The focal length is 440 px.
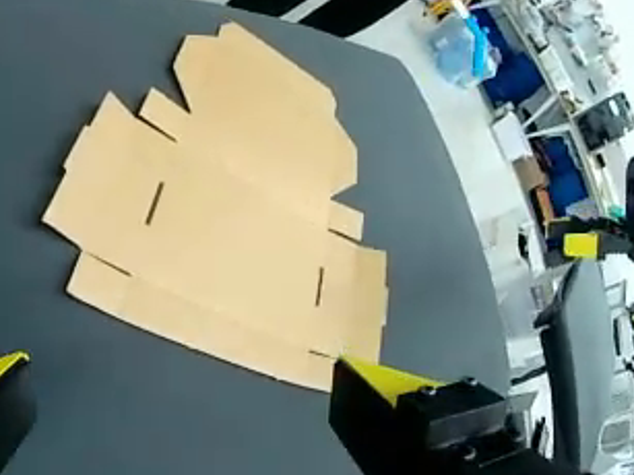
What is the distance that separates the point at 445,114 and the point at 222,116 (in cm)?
289.1

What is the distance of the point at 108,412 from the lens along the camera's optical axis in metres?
0.269

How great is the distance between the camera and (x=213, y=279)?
365 millimetres

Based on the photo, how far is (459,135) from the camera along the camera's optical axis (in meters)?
3.084

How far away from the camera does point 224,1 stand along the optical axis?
1.730 m

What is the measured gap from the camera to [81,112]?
1.054ft

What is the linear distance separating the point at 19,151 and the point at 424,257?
0.530 metres

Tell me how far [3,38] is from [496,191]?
3.467 m

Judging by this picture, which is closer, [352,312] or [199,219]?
[199,219]

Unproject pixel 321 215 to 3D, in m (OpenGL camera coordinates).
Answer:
(0.005, 0.024, -0.488)

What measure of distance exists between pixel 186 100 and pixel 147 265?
18.1 centimetres

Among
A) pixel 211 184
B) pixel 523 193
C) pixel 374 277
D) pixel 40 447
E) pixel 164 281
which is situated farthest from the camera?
pixel 523 193

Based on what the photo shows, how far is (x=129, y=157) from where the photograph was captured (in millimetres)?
340

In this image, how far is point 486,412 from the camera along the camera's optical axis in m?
0.079

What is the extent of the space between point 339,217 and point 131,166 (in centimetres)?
25.2

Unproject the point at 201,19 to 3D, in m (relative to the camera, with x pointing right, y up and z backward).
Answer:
(-0.128, 0.265, -0.469)

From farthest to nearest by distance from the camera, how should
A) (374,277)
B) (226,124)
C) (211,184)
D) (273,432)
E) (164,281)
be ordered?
(374,277), (226,124), (211,184), (273,432), (164,281)

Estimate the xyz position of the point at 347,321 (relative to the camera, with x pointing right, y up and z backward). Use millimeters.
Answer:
(36, -89, -468)

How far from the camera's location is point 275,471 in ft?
1.157

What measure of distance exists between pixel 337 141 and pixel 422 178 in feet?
0.671

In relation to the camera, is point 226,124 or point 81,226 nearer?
point 81,226

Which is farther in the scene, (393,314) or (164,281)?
(393,314)

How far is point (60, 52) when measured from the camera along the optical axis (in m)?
0.322
